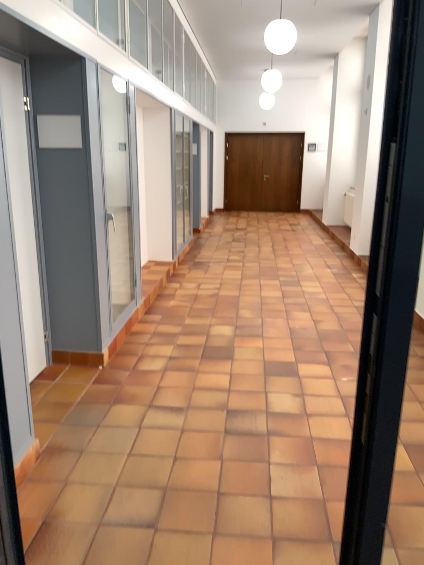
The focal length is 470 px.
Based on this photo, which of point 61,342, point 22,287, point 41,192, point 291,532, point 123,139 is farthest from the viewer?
point 123,139

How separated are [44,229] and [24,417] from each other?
1.92 metres

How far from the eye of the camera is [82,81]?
10.1 ft

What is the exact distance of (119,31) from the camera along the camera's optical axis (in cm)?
432

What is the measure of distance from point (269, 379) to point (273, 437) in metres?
0.72

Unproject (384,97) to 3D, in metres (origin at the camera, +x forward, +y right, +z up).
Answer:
(0.96, 0.35, 0.36)

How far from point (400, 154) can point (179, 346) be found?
321 cm

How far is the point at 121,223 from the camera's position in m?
4.41

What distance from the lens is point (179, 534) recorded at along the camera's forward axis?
6.56ft

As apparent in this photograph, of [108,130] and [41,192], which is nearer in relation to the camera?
[41,192]

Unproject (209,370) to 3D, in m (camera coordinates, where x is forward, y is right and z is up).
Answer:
(3.52, -0.01, -0.71)

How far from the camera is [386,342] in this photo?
1013 mm

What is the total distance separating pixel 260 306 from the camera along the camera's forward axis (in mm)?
4992

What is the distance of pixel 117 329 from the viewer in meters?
4.27

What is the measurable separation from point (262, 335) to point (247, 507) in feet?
7.10

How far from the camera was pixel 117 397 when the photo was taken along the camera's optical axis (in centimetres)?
312

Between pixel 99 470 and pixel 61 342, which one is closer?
pixel 99 470

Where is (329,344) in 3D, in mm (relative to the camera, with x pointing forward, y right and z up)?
(4066, 1016, -586)

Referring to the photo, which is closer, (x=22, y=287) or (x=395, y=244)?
(x=395, y=244)

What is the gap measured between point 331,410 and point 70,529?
1688 millimetres

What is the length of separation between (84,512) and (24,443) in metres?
0.65

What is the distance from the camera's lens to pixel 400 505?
2.19m

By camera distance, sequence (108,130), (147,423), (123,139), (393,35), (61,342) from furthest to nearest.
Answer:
(123,139) → (108,130) → (61,342) → (147,423) → (393,35)
